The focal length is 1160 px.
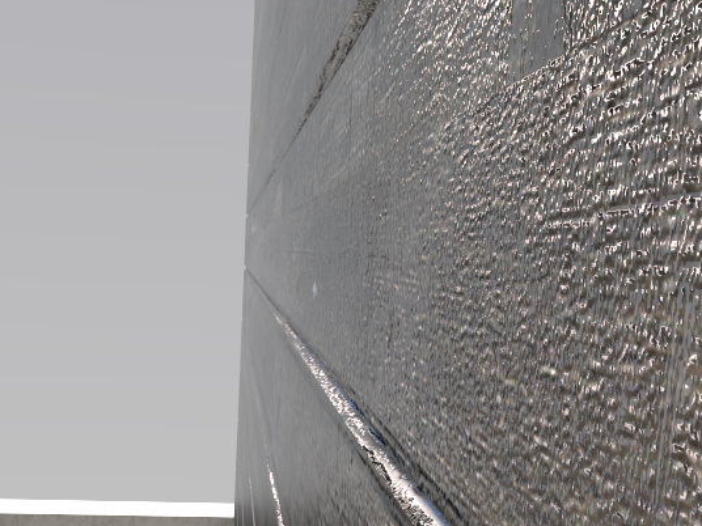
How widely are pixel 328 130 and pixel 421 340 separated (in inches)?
10.4

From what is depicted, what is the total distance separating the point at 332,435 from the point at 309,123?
0.23 meters

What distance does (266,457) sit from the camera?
101cm

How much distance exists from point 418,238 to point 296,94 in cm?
52

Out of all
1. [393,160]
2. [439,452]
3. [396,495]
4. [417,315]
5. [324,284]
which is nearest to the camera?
[439,452]

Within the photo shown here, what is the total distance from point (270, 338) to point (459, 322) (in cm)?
83

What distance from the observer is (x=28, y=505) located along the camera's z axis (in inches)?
136

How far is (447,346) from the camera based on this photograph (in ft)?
0.69

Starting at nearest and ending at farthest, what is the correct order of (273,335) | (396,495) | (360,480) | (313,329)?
(396,495) → (360,480) → (313,329) → (273,335)

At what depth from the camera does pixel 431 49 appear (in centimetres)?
24

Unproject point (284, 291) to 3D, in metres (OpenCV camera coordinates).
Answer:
(-0.05, 0.02, 0.80)

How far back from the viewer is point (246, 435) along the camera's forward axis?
1803 millimetres

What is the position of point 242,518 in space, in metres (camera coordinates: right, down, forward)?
(-0.17, 0.41, 1.86)

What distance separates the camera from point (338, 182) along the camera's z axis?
17.1 inches

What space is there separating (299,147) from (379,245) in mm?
396

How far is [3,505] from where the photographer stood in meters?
3.45

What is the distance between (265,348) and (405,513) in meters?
0.90

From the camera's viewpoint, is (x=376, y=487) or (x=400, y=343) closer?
(x=400, y=343)

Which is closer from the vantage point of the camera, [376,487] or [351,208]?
[376,487]

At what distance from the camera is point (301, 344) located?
0.65 meters

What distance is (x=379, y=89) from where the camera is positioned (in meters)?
0.32

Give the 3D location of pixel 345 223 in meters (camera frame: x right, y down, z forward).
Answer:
(0.00, -0.01, 0.40)

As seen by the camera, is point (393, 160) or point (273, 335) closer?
point (393, 160)
